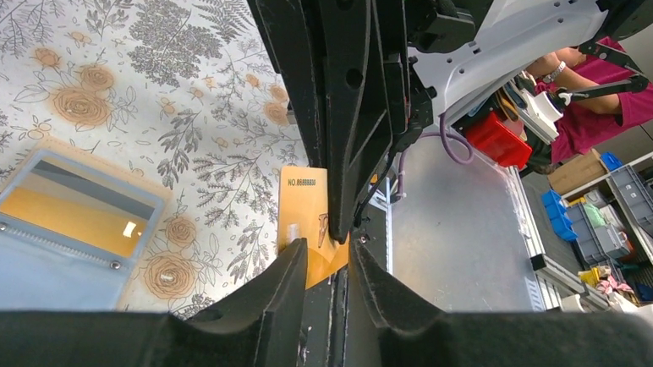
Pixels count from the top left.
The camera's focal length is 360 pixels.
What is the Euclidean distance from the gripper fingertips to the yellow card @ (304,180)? ~27 mm.
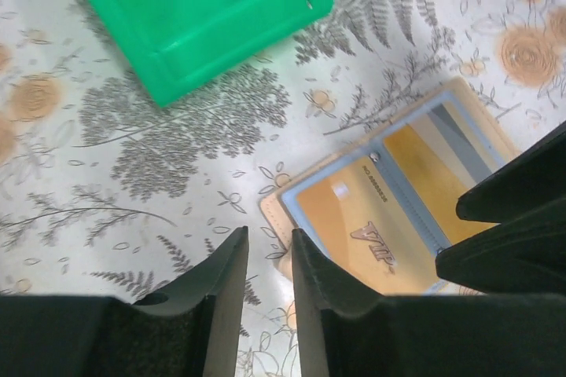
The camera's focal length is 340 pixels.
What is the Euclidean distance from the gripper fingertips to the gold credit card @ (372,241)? ~86 mm.
